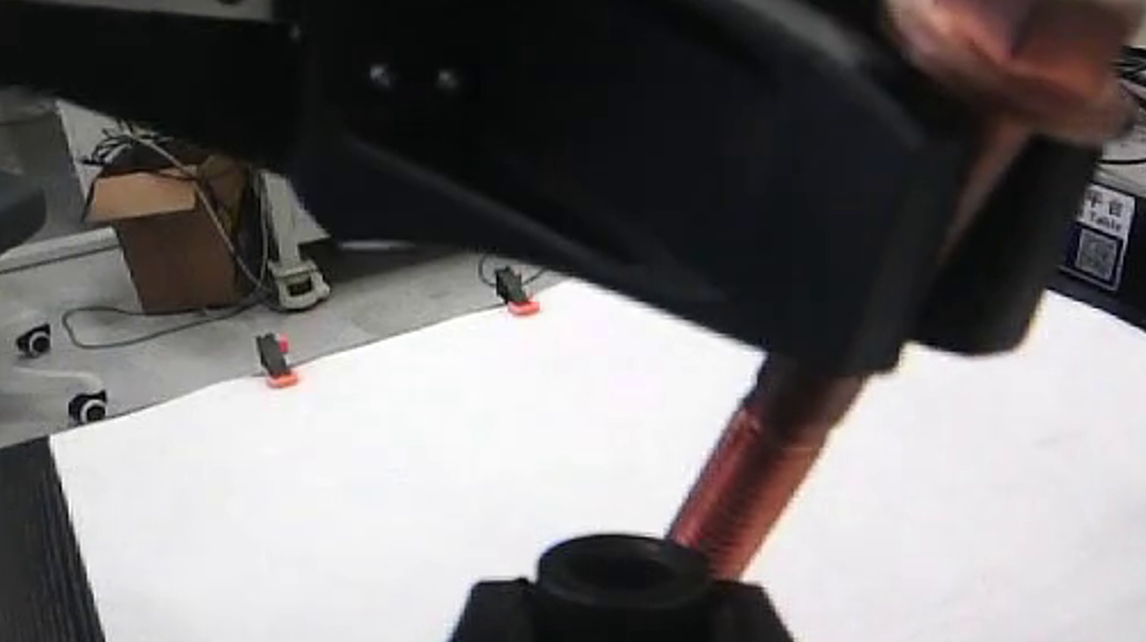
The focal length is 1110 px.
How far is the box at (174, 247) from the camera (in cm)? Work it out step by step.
Real span: about 32.5 cm
Opposite edges: (163, 170), (183, 310)
Span in the image = sqrt((183 - 163)^2 + (310 - 170)^2) = 141 px
Distance = focal length * real span / span in the image = 1110 * 32.5 / 141 = 255.9 cm
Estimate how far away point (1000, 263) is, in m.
0.130
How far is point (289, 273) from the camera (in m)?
2.580
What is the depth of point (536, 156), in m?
0.137
